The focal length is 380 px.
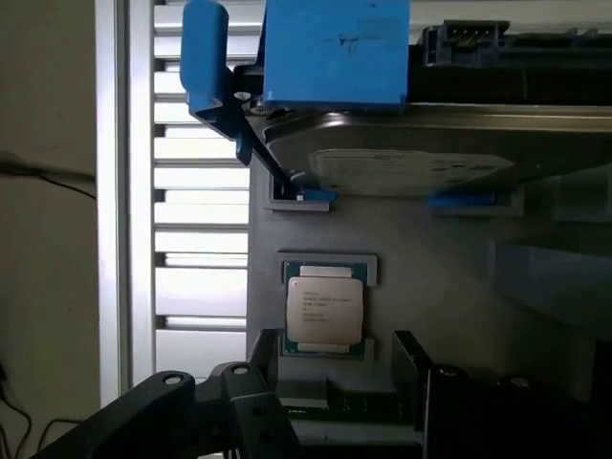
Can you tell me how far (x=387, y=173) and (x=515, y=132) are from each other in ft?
0.20

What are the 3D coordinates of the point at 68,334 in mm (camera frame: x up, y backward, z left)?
(-301, -1116, 710)

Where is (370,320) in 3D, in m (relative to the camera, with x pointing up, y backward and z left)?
(-0.051, -0.222, -0.038)

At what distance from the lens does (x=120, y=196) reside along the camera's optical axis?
0.766 ft

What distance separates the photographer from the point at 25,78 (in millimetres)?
1103

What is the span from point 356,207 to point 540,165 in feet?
0.38

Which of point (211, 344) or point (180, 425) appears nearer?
point (180, 425)

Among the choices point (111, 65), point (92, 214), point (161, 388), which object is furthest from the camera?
point (92, 214)

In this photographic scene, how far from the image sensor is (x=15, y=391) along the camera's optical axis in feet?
3.74

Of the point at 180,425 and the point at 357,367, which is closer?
the point at 180,425

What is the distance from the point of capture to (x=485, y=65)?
0.07 meters

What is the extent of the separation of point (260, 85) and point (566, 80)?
5.8 cm

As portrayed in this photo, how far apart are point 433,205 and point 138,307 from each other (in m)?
0.19

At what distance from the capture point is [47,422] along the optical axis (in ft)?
3.72

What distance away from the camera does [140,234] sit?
234mm

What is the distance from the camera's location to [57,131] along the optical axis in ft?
3.61

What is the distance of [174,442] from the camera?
9.2cm
